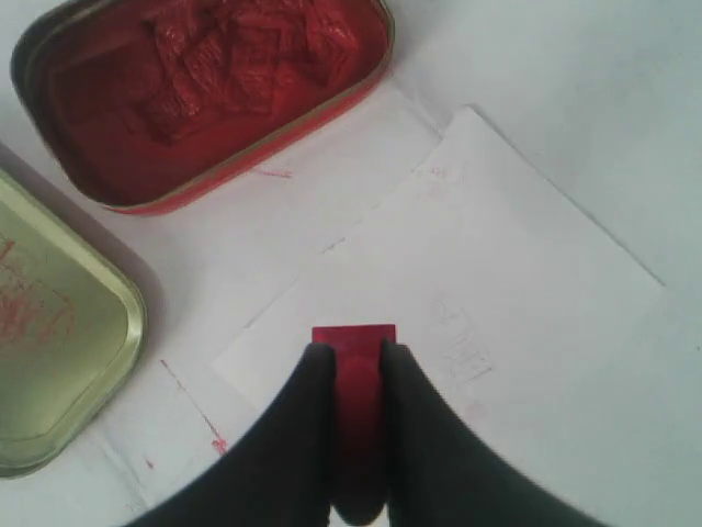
How far from the camera would you say point x=545, y=383 is? [meters] A rough figure will do.
=> 0.21
Based on this photo, what's the distance between point x=545, y=383 and point x=635, y=105? [meters] A rough figure will do.
=> 0.12
Range to point x=434, y=486? [meters] A rough figure will do.
=> 0.07
what's the real distance point x=507, y=96 to point x=208, y=235
[meters] A rough figure will do.
=> 0.14
Depth to point x=507, y=96, please. [meters] A rough figure will do.
=> 0.23
Q: distance between point x=434, y=486 and point x=550, y=228? [meters] A rough figure will do.
=> 0.17
